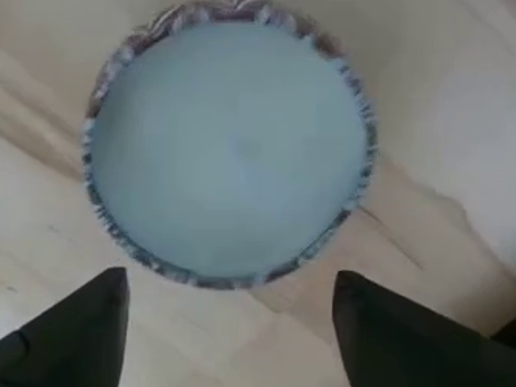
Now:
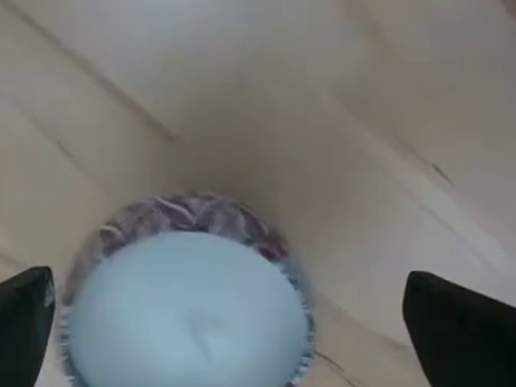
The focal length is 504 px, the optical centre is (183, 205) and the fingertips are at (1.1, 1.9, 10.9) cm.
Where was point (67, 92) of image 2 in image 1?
out of view
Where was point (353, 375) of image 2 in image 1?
[390, 229]
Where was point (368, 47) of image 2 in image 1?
out of view
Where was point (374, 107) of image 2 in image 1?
out of view
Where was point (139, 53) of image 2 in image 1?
out of view
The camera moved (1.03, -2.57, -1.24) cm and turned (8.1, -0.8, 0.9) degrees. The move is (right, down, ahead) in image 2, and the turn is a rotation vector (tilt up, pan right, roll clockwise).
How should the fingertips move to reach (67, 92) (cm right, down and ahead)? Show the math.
Same point in image 1: out of view, so can't triangulate
Depth ~ 13.5 cm
Right of the camera = (x - centre x) * depth / focal length = (67 - 183) * 13.5 / 504 = -3.1 cm
Down from the camera = (y - centre y) * depth / focal length = (92 - 205) * 13.5 / 504 = -3.0 cm
Offset = (right, down, depth) - fingertips = (-3.1, -3.0, 13.5) - (1.1, 1.9, 10.9) = (-4.2, -4.9, 2.6) cm
Between the fingers? no
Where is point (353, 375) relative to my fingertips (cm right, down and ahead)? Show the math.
Same point in image 1: (390, 229)
Lens distortion: small
Corrected for the turn = (390, 229) rotated by (-8.1, 0.8, -0.9) degrees = (403, 298)
Shift in y = 298 - 375 = -77 px
Pixels from centre = 298 - 205 = 93 px
Depth = (focal length * move down - pixels from centre * move ahead) / shift = (504 * (-2.57) - 93 * (-1.24)) / (-77) = (-1295.28 - (-115.32)) / (-77) = -1179.96 / (-77) = 15.3 cm
Right of the camera = (x - centre x) * depth / focal length = (353 - 183) * 15.3 / 504 = 5.2 cm
Down from the camera = (y - centre y) * depth / focal length = (375 - 205) * 15.3 / 504 = 5.2 cm
Offset = (right, down, depth) - fingertips = (5.2, 5.2, 15.3) - (1.1, 1.9, 10.9) = (4.1, 3.3, 4.4) cm
Between the fingers? no
